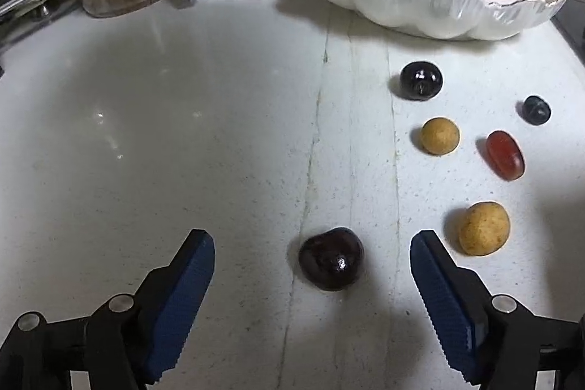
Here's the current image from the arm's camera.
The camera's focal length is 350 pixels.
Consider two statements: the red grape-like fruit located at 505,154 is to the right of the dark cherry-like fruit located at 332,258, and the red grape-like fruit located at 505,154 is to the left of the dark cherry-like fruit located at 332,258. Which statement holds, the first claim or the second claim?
The first claim

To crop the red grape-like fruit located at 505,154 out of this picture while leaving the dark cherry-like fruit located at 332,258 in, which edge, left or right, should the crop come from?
Right

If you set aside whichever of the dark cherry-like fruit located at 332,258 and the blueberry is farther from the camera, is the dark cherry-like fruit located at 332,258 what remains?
Yes

